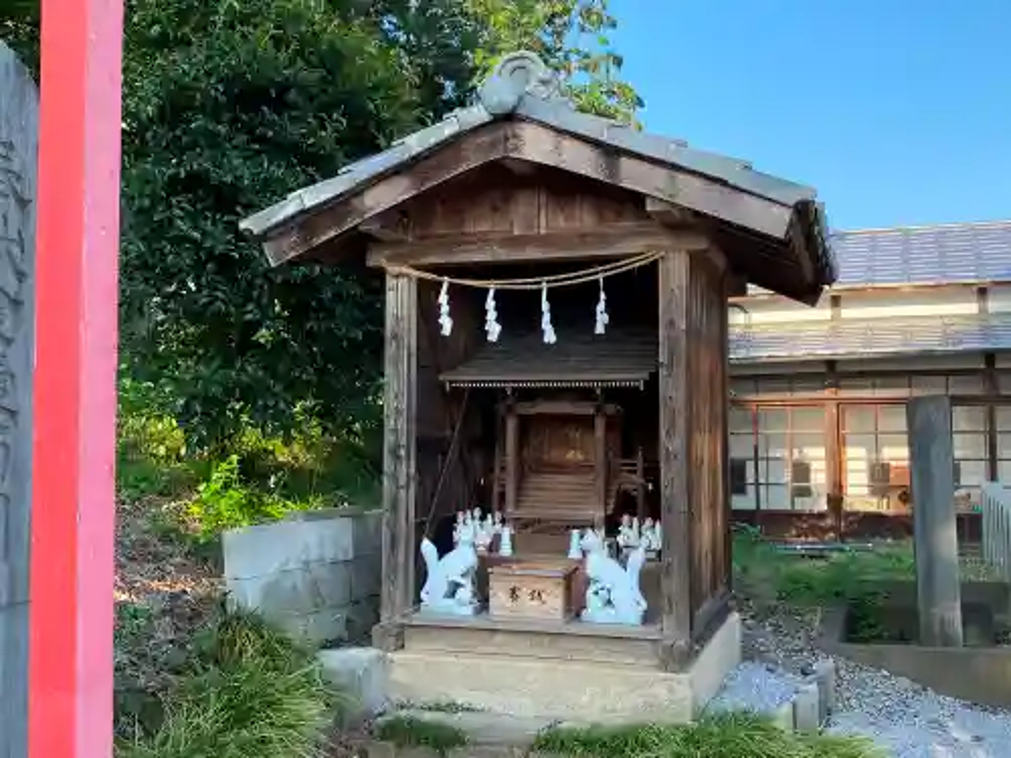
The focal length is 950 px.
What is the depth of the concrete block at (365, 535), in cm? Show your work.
Edge pixels: (367, 510), (367, 554)
Physical size ≈ 33.6 cm
Size in the image = 554 − 510 = 44 px
Distance = focal length × physical size ÷ size in the image = 950 × 33.6 ÷ 44 = 725.5 cm
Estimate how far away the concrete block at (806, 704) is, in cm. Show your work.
Edge pixels: (805, 684), (808, 731)
Physical size ≈ 29.6 cm
Size in the image = √((808 − 805)² + (731 − 684)²) = 47 px
Distance = focal length × physical size ÷ size in the image = 950 × 29.6 ÷ 47 = 598.3 cm
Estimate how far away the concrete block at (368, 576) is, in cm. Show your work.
Edge pixels: (366, 554), (366, 598)
Physical size ≈ 32.6 cm
Size in the image = 598 − 554 = 44 px
Distance = focal length × physical size ÷ size in the image = 950 × 32.6 ÷ 44 = 703.9 cm
